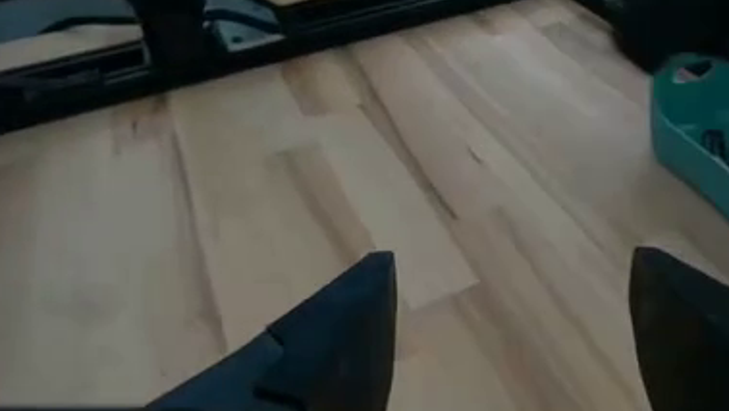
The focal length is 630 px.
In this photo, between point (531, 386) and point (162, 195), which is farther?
point (162, 195)

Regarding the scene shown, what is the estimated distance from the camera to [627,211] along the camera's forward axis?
0.362m

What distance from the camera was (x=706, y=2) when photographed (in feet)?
0.718

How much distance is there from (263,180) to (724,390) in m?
0.377

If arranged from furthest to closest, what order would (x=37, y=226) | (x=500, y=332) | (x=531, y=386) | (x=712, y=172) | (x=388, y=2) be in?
(x=388, y=2) → (x=37, y=226) → (x=712, y=172) → (x=500, y=332) → (x=531, y=386)

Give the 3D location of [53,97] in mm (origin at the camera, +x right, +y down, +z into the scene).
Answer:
(-238, -84, 513)

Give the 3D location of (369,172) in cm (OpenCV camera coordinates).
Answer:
(0.4, -2.2, 42.2)

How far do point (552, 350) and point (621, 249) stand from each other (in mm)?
81

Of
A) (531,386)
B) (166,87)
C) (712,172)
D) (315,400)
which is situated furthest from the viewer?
(166,87)

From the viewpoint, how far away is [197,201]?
0.421 meters

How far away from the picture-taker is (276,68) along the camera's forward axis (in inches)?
21.35

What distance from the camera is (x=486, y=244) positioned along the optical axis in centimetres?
35.8

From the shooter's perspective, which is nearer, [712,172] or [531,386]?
[531,386]

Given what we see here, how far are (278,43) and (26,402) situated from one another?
333 millimetres

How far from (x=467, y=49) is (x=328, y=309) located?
482 millimetres

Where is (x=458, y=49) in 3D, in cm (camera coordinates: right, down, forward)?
(8.2, -13.6, 53.5)

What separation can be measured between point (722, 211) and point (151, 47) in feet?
1.441

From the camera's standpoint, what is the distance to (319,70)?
1.744 feet

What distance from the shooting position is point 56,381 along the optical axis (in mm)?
330

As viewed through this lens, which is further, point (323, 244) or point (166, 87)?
point (166, 87)

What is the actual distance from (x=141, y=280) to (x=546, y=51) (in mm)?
357

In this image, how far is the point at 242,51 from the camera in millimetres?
539

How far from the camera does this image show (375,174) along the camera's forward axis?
41.9 cm
